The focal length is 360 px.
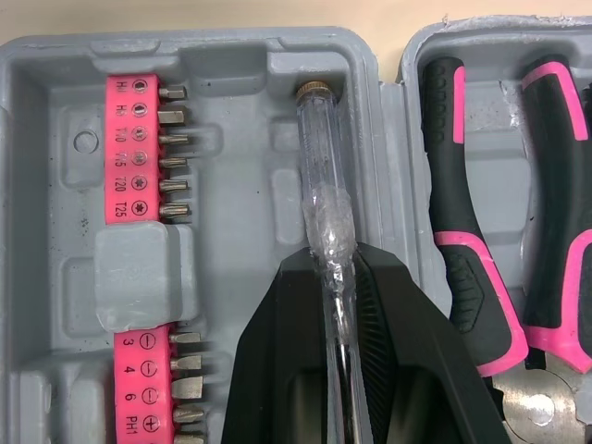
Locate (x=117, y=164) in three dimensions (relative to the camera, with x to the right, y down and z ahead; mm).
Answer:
(-52, -17, 104)

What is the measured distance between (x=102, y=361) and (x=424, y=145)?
118 mm

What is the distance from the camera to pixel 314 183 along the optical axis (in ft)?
0.329

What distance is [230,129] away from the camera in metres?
0.117

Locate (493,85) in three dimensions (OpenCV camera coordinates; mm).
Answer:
(69, -48, 126)

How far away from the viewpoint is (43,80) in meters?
0.111

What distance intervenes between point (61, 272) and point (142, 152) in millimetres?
49

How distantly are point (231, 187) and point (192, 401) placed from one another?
2.58 inches

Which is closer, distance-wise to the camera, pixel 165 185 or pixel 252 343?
pixel 252 343

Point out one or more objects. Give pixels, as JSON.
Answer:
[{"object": "clear screwdriver", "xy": [323, 216]}]

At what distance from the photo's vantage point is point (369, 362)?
0.236 ft

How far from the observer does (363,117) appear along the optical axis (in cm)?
10.7

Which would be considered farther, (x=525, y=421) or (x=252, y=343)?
(x=525, y=421)

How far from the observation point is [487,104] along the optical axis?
12.5cm

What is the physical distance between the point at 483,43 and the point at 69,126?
0.452ft

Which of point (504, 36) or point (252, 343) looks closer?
point (252, 343)

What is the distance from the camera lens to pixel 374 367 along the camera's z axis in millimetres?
69

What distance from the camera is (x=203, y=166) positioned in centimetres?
11.5
